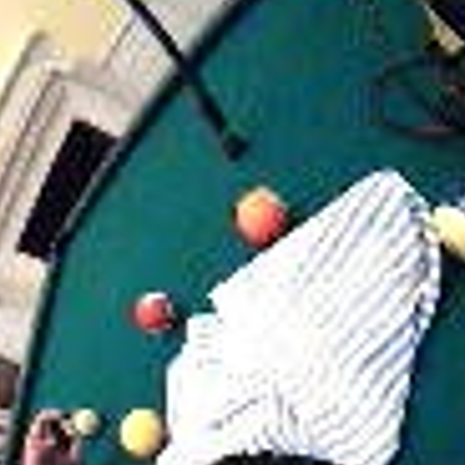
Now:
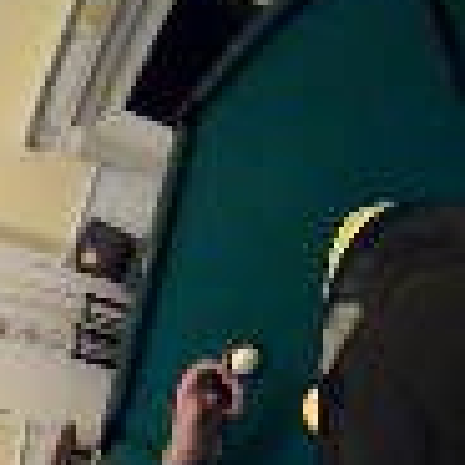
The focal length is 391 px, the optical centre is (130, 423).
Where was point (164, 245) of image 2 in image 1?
[38, 346]
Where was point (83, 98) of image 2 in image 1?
out of view
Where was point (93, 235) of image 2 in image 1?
out of view
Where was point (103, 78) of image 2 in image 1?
out of view
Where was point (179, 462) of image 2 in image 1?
out of view
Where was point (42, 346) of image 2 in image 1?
out of view
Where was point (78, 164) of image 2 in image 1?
out of view
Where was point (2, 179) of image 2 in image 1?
out of view
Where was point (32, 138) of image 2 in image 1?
out of view
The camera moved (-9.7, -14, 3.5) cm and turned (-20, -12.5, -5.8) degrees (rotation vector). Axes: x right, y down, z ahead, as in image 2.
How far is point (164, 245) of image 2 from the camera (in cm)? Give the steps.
In image 1: (38, 346)
Lens distortion: too large to triangulate
Estimated depth ≈ 112.6 cm
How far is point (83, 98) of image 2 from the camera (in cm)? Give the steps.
In image 1: out of view, so can't triangulate
Estimated depth ≈ 216.2 cm
